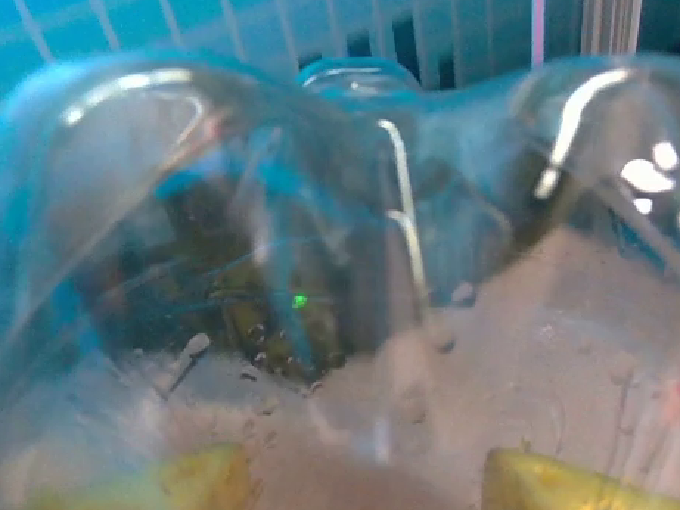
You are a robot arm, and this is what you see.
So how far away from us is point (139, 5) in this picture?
35cm from the camera.
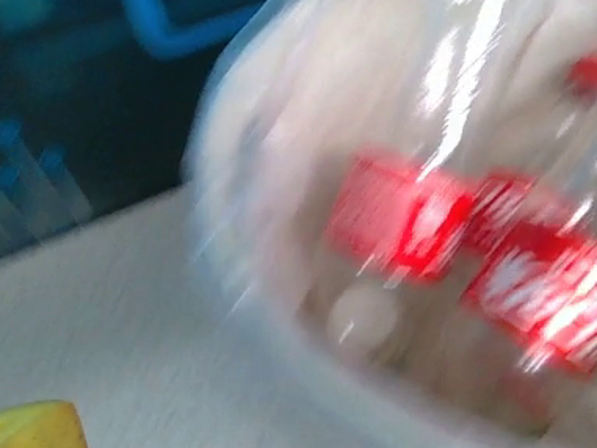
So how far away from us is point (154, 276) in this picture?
56cm from the camera.
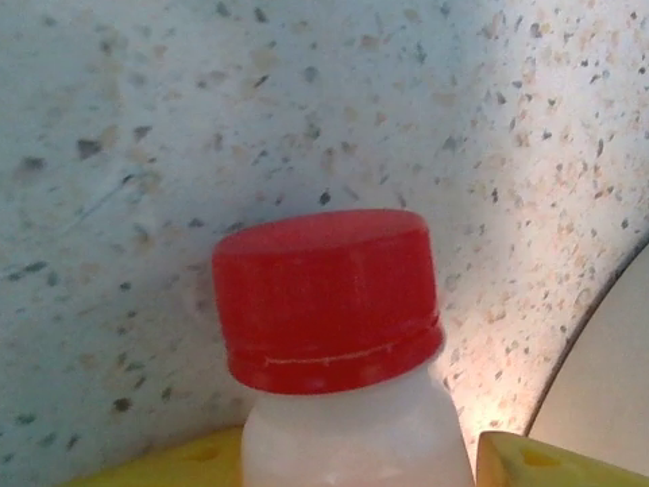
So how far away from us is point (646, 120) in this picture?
13cm from the camera.
